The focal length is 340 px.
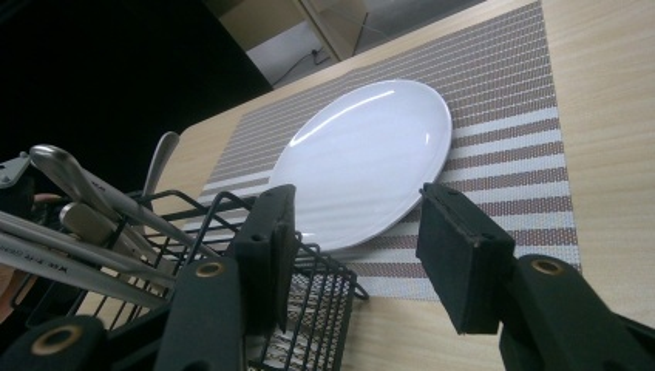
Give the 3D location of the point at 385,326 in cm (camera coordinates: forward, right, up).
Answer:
(22.5, 3.9, -9.5)

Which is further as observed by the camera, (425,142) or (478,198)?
(425,142)

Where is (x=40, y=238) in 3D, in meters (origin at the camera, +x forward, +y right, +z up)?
(0.162, -0.140, -0.026)

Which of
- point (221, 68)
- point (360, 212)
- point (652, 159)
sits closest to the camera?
point (652, 159)

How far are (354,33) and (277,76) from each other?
64.3cm

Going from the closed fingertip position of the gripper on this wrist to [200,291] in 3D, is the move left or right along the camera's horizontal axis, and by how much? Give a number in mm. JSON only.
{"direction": "left", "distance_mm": 33}

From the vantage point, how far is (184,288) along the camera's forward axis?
0.211 ft

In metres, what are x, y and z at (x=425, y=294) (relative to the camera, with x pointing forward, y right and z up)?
(0.223, 0.065, -0.072)

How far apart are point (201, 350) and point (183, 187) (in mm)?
546

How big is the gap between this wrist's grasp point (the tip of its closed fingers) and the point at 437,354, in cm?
13.9

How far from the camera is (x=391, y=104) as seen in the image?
0.345m

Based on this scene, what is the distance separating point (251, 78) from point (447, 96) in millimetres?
1438

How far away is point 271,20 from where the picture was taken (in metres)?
1.706

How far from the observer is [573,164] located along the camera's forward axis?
21.6 cm

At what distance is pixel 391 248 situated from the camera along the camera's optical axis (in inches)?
10.17

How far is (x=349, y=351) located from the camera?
0.230 metres

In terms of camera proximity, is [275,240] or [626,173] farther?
[626,173]

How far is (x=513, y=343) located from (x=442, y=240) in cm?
2.6

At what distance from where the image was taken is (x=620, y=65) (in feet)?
0.780

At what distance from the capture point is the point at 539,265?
0.067 m

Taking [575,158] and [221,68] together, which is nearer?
[575,158]

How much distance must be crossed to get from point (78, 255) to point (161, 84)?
1.499m

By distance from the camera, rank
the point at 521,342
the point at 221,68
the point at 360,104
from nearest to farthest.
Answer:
the point at 521,342 → the point at 360,104 → the point at 221,68

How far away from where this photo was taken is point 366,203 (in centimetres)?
29.1

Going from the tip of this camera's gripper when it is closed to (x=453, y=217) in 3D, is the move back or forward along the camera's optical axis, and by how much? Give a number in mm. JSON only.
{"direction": "back", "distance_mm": 33}

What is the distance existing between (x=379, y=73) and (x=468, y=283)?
37.8cm

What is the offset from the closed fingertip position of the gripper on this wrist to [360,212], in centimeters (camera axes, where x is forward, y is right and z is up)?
(17.6, 2.0, -1.6)
